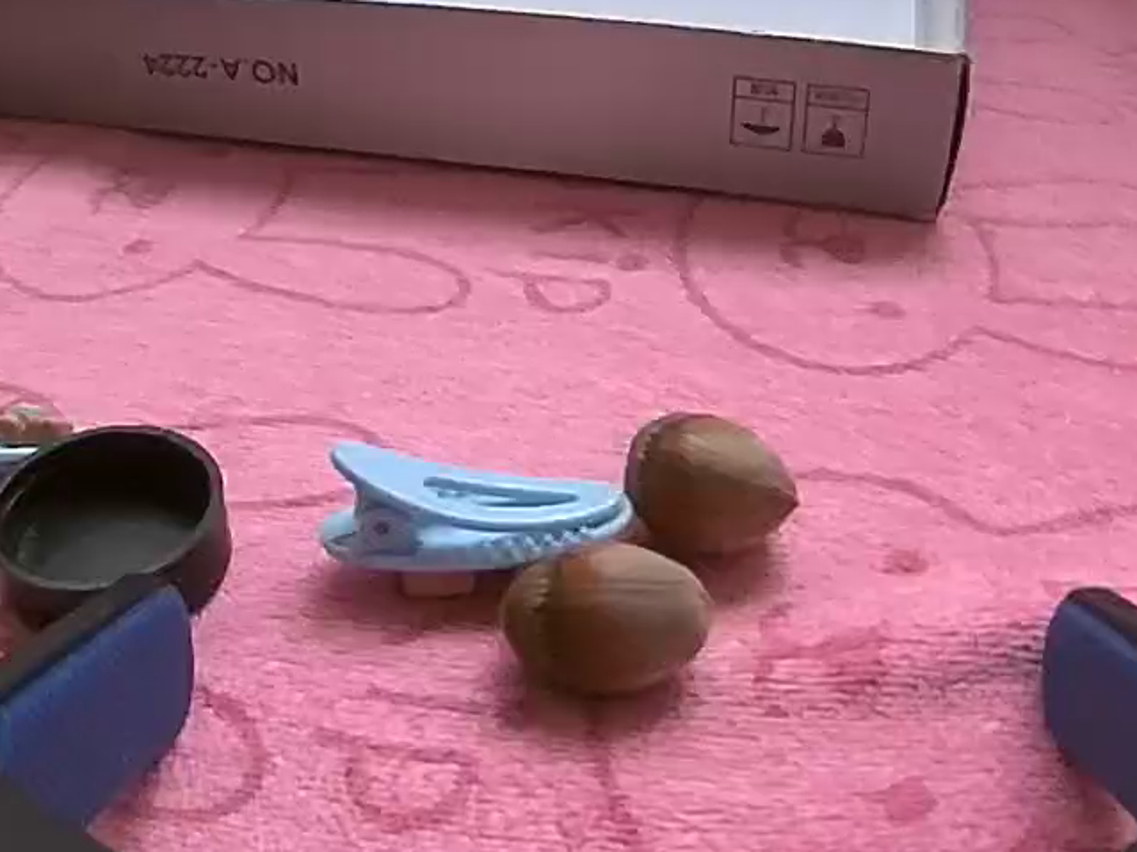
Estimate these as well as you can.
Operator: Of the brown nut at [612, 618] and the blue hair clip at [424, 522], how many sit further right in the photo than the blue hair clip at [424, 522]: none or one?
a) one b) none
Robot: a
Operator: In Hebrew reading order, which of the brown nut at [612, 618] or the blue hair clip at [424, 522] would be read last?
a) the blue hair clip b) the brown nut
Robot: a
